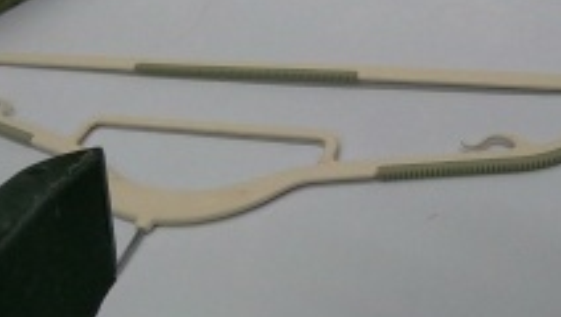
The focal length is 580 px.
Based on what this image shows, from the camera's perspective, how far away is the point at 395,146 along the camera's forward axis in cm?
28.2

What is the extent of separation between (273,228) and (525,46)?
18.6 centimetres

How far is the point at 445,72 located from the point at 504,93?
3.5 cm

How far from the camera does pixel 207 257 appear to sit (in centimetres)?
25.4

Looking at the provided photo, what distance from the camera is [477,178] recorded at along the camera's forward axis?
25.7 centimetres

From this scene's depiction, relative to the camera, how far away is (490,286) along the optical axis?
0.21m

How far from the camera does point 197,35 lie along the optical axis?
40.5 cm

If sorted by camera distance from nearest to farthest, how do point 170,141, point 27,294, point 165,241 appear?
point 27,294 → point 165,241 → point 170,141

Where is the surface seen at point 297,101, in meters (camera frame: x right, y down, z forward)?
(0.010, -0.032, 0.325)

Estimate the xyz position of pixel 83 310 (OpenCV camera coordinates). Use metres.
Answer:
(-0.028, 0.022, 0.086)

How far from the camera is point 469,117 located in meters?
0.29

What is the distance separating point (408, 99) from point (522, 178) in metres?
0.08

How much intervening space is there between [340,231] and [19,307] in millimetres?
188

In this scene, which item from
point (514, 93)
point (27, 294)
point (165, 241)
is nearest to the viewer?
point (27, 294)

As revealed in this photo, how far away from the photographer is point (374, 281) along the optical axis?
228mm

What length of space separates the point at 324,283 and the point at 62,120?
20.6cm

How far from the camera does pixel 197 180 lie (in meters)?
0.29

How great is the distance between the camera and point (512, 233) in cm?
23.0

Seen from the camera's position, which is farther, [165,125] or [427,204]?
[165,125]

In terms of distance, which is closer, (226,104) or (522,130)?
(522,130)

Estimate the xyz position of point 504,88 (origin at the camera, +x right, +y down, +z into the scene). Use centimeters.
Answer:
(12.0, -3.7, 29.8)

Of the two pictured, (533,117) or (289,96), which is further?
(289,96)

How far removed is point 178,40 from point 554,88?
24.6 centimetres
